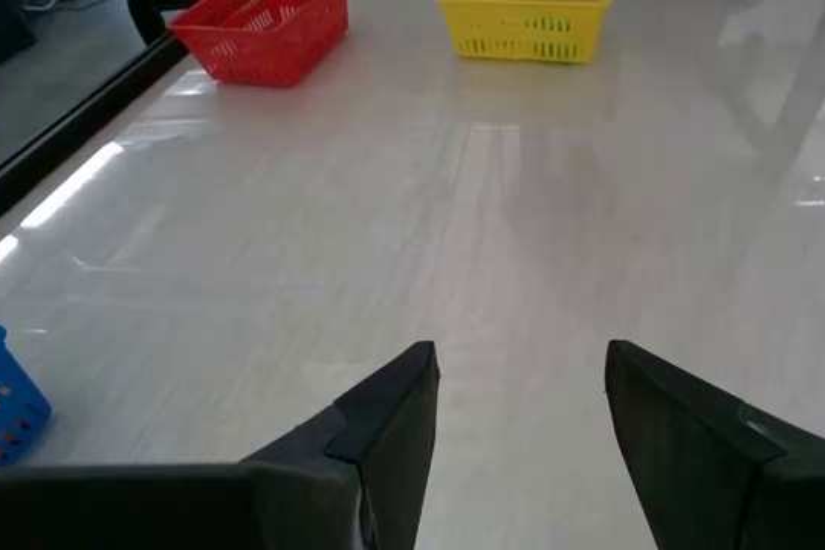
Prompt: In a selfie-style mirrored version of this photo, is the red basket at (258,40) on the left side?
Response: no

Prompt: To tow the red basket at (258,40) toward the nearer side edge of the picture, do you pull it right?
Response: no

